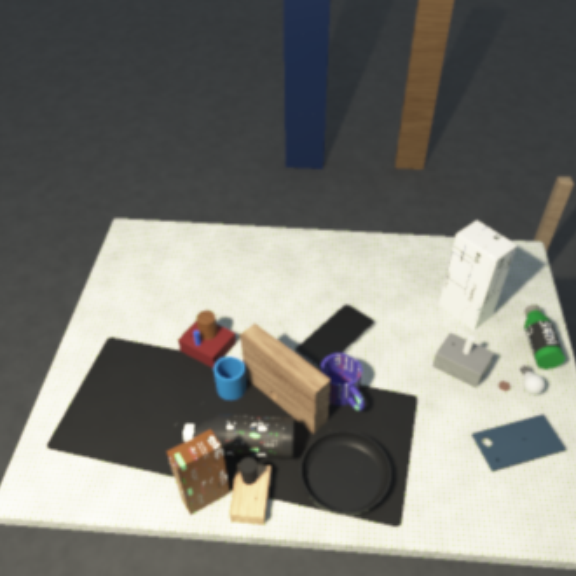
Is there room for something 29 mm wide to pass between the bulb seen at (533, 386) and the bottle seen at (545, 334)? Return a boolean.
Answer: false
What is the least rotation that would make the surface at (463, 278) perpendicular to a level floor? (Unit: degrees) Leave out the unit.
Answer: 0
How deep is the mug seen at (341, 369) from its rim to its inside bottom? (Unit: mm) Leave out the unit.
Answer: 54
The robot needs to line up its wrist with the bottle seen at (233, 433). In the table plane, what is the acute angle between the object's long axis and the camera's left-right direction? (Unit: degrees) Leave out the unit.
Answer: 4
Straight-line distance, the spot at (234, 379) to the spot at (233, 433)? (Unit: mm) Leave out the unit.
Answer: 107
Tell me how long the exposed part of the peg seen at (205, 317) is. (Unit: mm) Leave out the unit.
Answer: 43
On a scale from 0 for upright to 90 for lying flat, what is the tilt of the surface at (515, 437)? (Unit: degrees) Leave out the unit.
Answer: 90
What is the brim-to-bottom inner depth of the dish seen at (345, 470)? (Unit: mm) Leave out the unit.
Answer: 23
